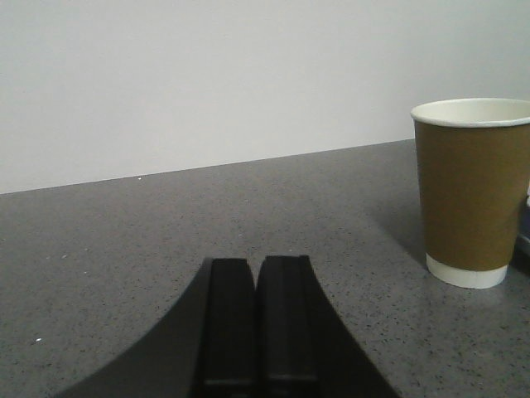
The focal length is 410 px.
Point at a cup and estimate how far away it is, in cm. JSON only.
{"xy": [472, 191], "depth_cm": 28.4}
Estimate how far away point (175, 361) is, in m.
0.070
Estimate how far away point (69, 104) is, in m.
0.637
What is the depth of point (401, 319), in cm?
29.2
